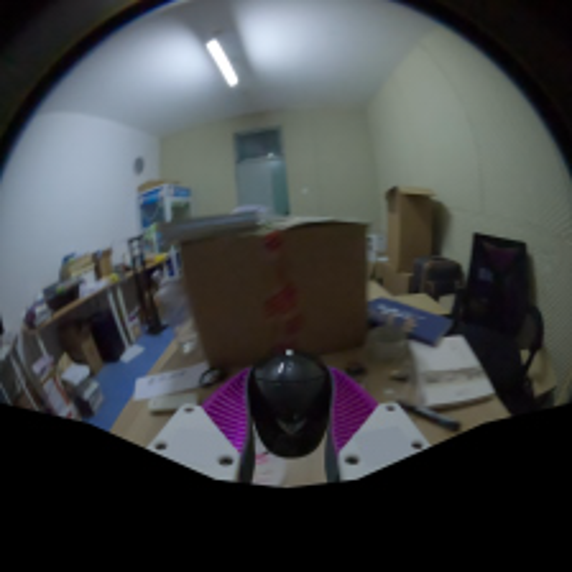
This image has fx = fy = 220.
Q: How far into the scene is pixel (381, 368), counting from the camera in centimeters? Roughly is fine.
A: 45 centimeters
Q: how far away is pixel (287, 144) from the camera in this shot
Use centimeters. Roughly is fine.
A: 325 centimeters
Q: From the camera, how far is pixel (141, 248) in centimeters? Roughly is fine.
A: 225 centimeters
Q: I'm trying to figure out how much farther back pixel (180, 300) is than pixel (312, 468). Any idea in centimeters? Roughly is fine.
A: 31 centimeters
